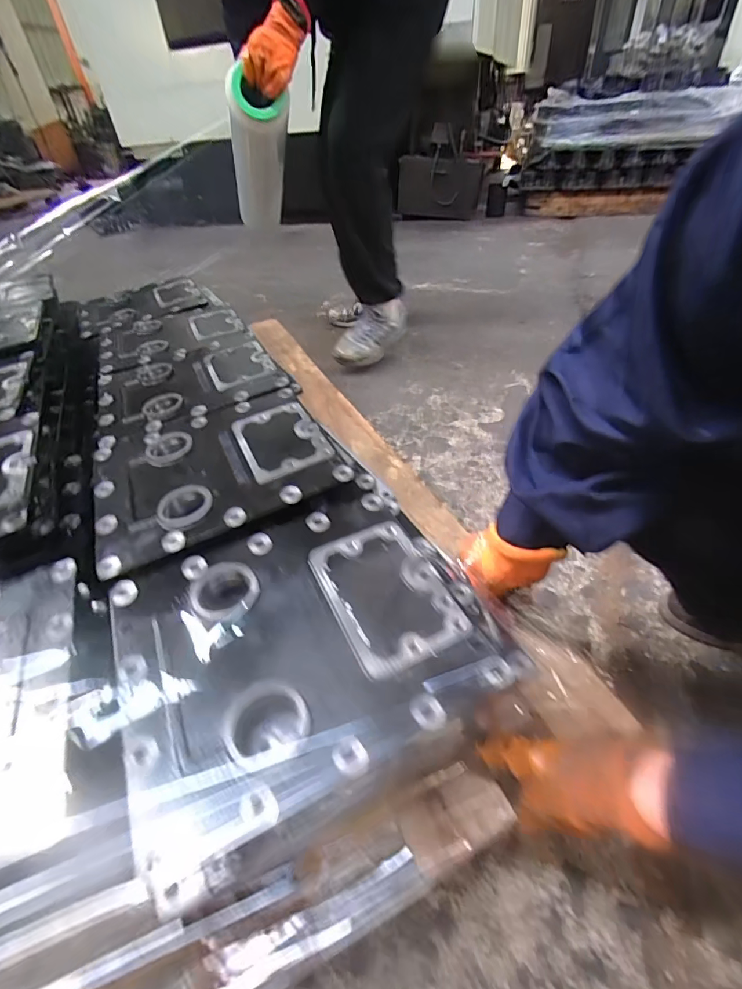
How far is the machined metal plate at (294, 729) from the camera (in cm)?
33.5
